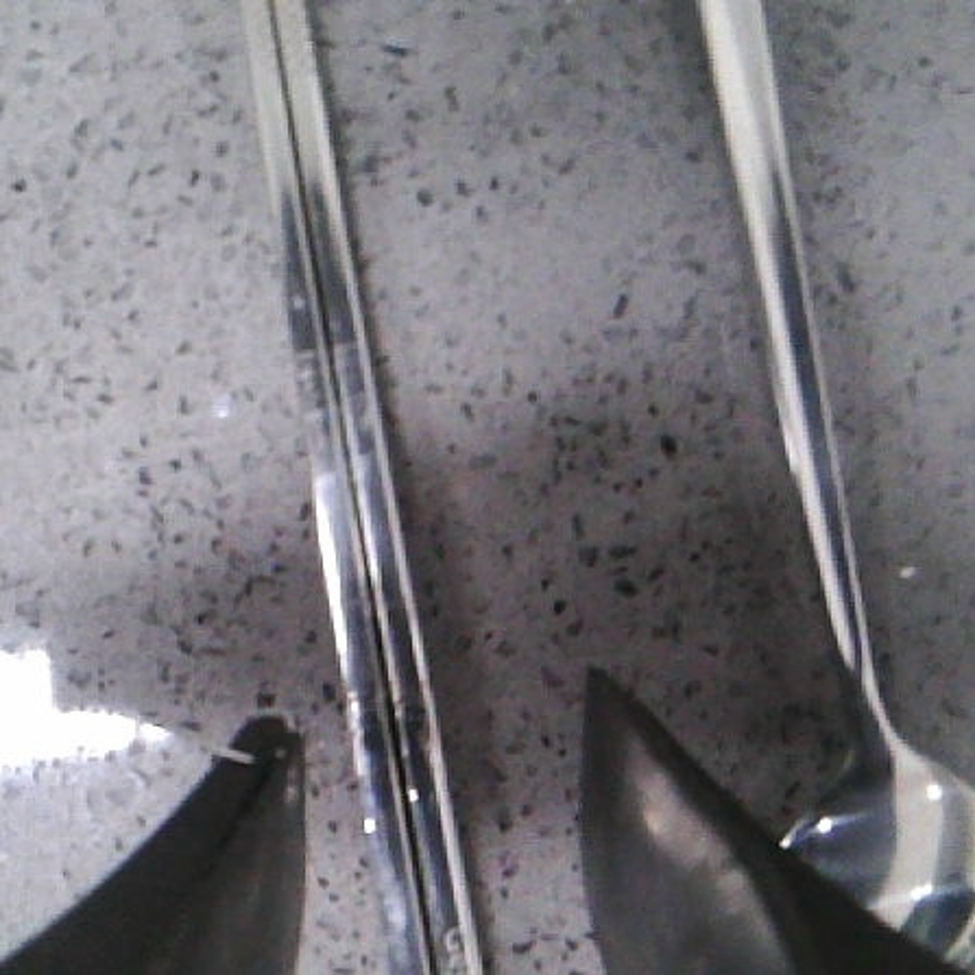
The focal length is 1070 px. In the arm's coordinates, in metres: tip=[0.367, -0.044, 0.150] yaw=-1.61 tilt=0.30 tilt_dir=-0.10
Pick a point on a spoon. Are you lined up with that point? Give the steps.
Spoon: at (899, 834)
Going straight down, the gripper lands at: (450, 710)
Gap right in the image ≈ 0.063 m
Gap up in the image ≈ -0.020 m
Image right, in the arm's axes = (cos(yaw), sin(yaw)) = (cos(-1.61), sin(-1.61)) = (-0.039, -0.999)
Image up, in the arm's axes = (-sin(yaw), cos(yaw)) = (0.999, -0.039)
Move = gap right × image right + gap up × image up = 0.063 × (-0.039, -0.999) + (-0.020) × (0.999, -0.039) = (-0.022, -0.062) m
Target = tip + move = (0.367, -0.044) + (-0.022, -0.062) = (0.345, -0.106) m
Distance to move = √((-0.022)² + (-0.062)²) = 0.066 m
Lined up (within 0.02 m)? 0.066 ≥ 0.02, so no
